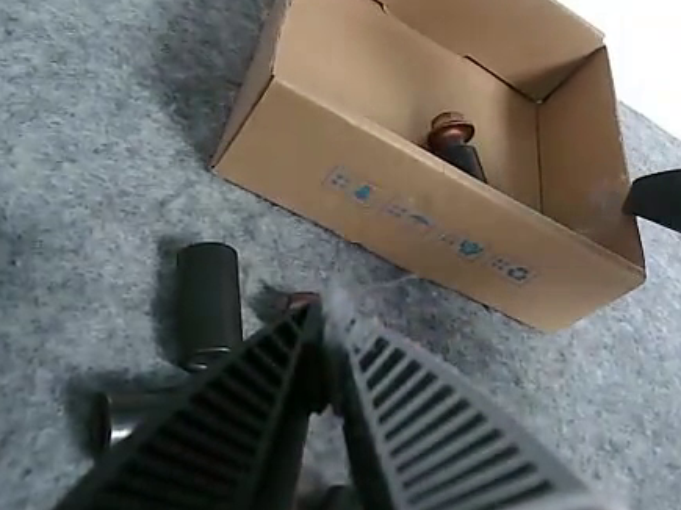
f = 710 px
Give me the range from the camera to the surface at (565, 405).
Its depth is about 269 mm.
The surface at (146, 276) — depth?
Approximately 206 mm.
Compute the depth difference, the surface at (556, 75) minus the surface at (11, 463).
The surface at (556, 75) sits 191 mm further back.
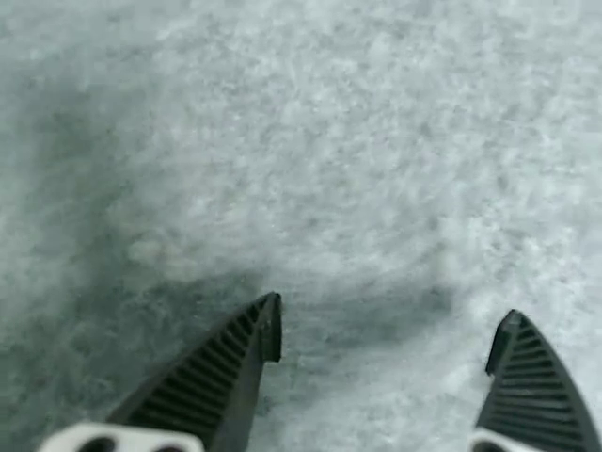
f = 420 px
Give me the range from the camera to the surface at (314, 350).
Its depth is about 134 mm.
The surface at (402, 217) — depth?
Approximately 139 mm.
Compute the depth difference, the surface at (551, 201) minus the surface at (222, 343).
The surface at (551, 201) sits 39 mm further back.
